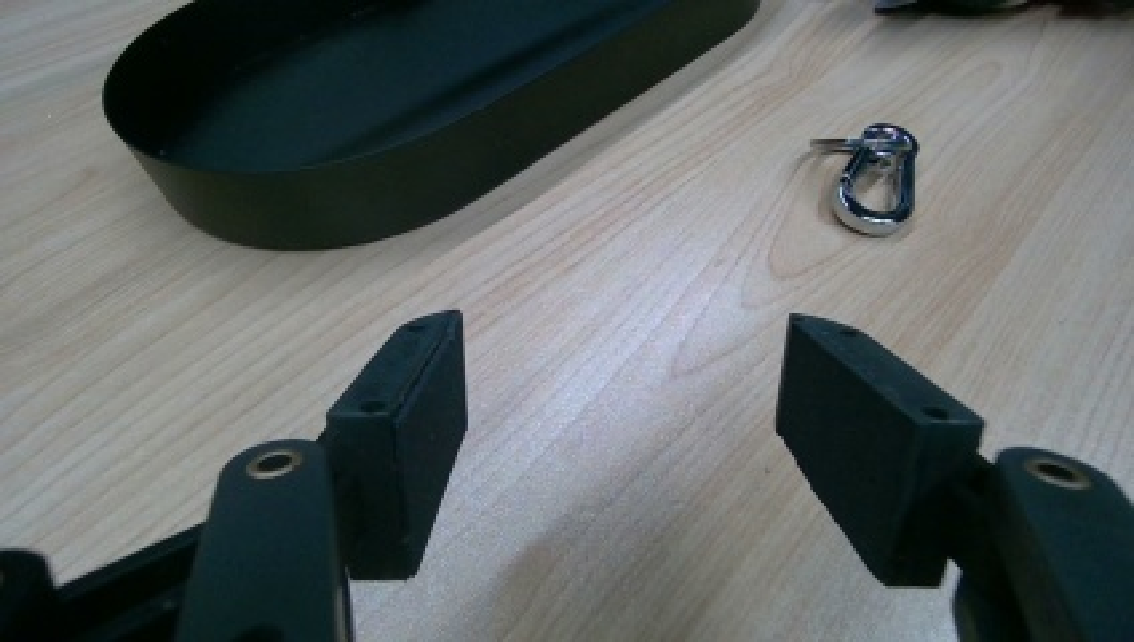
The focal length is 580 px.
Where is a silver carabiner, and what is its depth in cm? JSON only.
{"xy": [883, 151], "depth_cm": 18.6}
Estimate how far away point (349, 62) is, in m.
0.252
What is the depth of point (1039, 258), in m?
0.166
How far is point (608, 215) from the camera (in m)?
0.188
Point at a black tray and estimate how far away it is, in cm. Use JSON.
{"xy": [319, 119], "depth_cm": 22.8}
